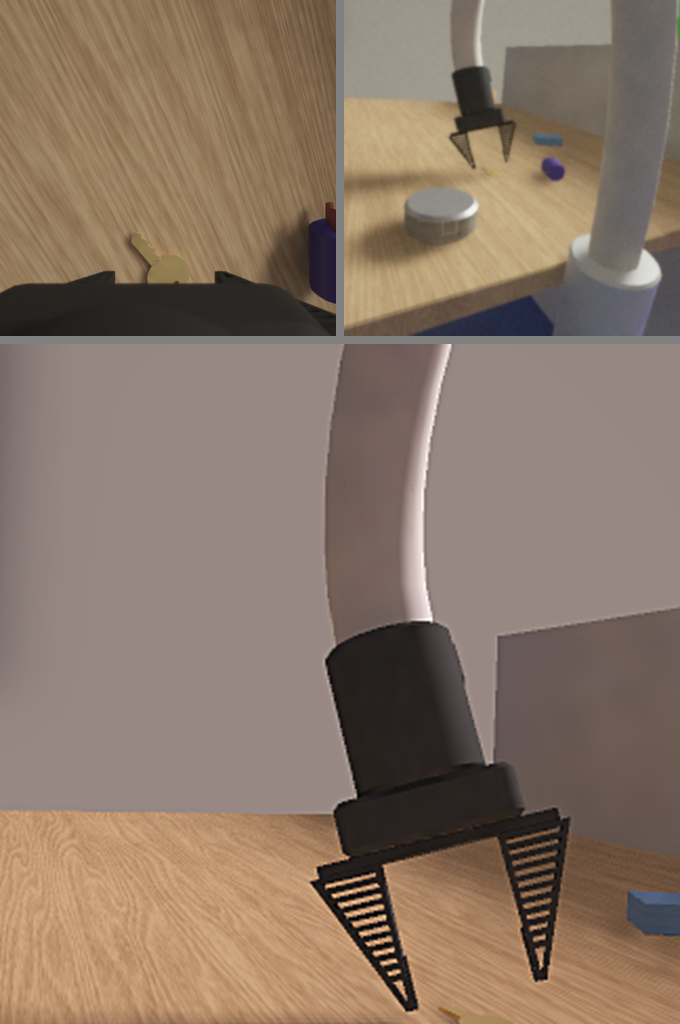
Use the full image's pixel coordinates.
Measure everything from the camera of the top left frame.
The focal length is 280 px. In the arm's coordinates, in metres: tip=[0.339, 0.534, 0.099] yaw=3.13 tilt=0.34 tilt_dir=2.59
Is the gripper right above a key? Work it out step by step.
Key: pixel (161, 264)
Going straight down, the gripper lands at: (160, 267)
Offset right in the picture ~ 0.000 m
Offset up in the picture ~ 0.002 m
Picture right, in the arm's axes = (cos(yaw), sin(yaw)) = (cos(3.13), sin(3.13)) = (-1.000, 0.012)
Picture up, in the arm's axes = (-sin(yaw), cos(yaw)) = (-0.012, -1.000)
Move = offset right * picture right + offset up * picture up = 0.000 * (-1.000, 0.012) + 0.002 * (-0.012, -1.000) = (0.000, -0.002) m
Target = tip + move = (0.339, 0.534) + (0.000, -0.002) = (0.339, 0.532) m
Length of the move = sqrt(0.000**2 + (-0.002)**2) = 0.002 m
Lined up (within 0.02 m)? 0.002 < 0.02, so yes
